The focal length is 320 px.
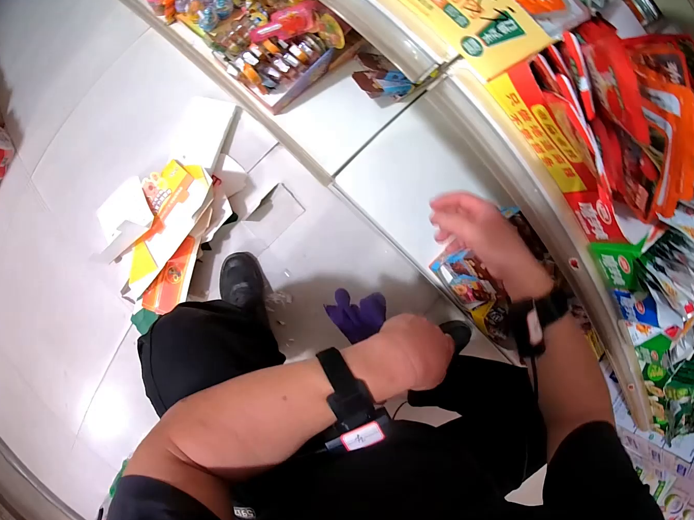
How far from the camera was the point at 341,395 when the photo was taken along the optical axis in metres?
0.248

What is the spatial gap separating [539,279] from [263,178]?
643 mm

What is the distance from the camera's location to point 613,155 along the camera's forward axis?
17.0 centimetres

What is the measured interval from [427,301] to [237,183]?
589mm

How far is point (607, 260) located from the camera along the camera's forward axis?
258mm

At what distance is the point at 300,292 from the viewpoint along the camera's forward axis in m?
0.793

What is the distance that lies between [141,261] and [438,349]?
69.7cm

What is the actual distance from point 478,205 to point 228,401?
0.346m

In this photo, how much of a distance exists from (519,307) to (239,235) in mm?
638

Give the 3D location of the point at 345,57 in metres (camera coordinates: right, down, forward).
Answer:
(-0.012, -0.409, 0.549)

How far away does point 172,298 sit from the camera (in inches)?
26.49

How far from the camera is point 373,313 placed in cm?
40.4

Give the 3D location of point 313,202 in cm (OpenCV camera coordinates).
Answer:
(-8.4, -14.4, 78.4)

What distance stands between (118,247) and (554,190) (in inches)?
31.16

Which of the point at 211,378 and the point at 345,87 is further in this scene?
the point at 345,87

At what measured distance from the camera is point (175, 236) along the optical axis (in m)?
0.667

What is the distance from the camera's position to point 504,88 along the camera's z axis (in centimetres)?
21.9

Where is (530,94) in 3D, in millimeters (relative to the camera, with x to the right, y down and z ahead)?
(142, -133, 195)

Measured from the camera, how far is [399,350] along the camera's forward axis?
0.937 ft

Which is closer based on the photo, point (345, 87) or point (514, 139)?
point (514, 139)
